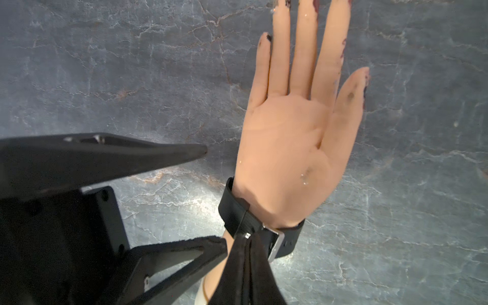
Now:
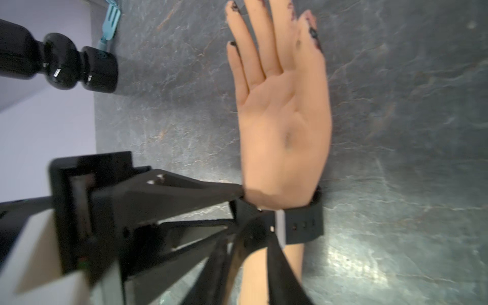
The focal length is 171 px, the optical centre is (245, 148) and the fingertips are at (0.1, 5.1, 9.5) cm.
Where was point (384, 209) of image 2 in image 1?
[360, 234]
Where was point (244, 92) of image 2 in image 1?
[261, 94]
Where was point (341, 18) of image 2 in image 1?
[377, 70]
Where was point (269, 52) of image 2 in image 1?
[304, 71]
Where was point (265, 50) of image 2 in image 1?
[301, 66]
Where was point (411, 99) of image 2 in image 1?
[404, 160]
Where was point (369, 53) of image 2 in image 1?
[388, 112]
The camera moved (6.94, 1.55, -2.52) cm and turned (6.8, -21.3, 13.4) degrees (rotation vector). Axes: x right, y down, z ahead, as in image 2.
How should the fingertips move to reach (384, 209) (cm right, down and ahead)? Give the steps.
Same point in image 1: (360, 234)
Lens distortion: small
Corrected for the turn = (360, 234) rotated by (-6.8, 21.3, -13.4) degrees = (547, 257)
Parallax in x = 547 − 384 = 163 px
Pixels from centre = 547 − 245 = 302 px
Depth = (focal length × move right − pixels from centre × move ahead) / parallax = (171 × 6.94 − 302 × (-2.52)) / 163 = (1186.74 − (-761.04)) / 163 = 1947.78 / 163 = 11.9 cm
Right of the camera ≈ 9.7 cm
Down from the camera ≈ 4.0 cm
From the fingertips = (right, down, depth) − fingertips = (9.7, 4.0, 11.9) − (0.1, 5.1, 9.5) = (9.6, -1.1, 2.4) cm
Between the fingers? no
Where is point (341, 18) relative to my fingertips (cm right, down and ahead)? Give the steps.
Same point in image 1: (377, 70)
Lens distortion: small
Corrected for the turn = (377, 70) rotated by (-6.8, 21.3, -13.4) degrees = (474, 17)
Parallax in x = 474 − 341 = 133 px
Pixels from centre = 474 − 245 = 229 px
Depth = (focal length × move right − pixels from centre × move ahead) / parallax = (171 × 6.94 − 229 × (-2.52)) / 133 = (1186.74 − (-577.08)) / 133 = 1763.82 / 133 = 13.3 cm
Right of the camera ≈ 7.5 cm
Down from the camera ≈ -9.5 cm
From the fingertips = (right, down, depth) − fingertips = (7.5, -9.5, 13.3) − (0.1, 5.1, 9.5) = (7.4, -14.6, 3.8) cm
Between the fingers? no
